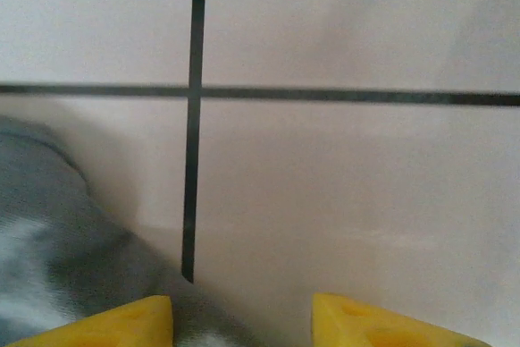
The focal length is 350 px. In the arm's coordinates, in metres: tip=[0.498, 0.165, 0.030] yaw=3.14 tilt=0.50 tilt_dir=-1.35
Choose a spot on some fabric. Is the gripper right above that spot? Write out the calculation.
Fabric: pixel (40, 260)
Going straight down, the gripper lands at: (246, 298)
Offset right in the image ≈ -0.054 m
Offset up in the image ≈ 0.015 m
Image right, in the arm's axes = (cos(yaw), sin(yaw)) = (cos(3.14), sin(3.14)) = (-1.000, 0.002)
Image up, in the arm's axes = (-sin(yaw), cos(yaw)) = (-0.002, -1.000)
Move = offset right × image right + offset up × image up = -0.054 × (-1.000, 0.002) + 0.015 × (-0.002, -1.000) = (0.054, -0.015) m
Goal = tip + move = (0.498, 0.165) + (0.054, -0.015) = (0.552, 0.150) m
Length of the move = √(0.054² + (-0.015)²) = 0.056 m
Lined up (within 0.02 m)? 0.056 ≥ 0.02, so no
